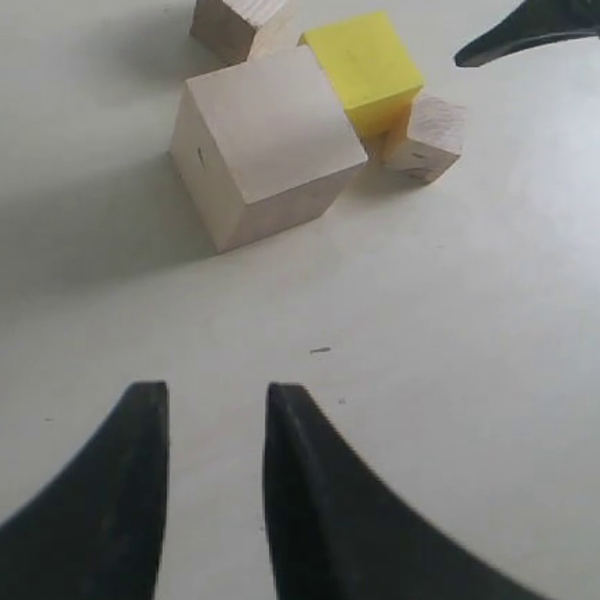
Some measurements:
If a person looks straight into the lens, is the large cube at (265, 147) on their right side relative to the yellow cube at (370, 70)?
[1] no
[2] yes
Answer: 2
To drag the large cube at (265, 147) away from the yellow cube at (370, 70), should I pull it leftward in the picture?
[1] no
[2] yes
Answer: 2
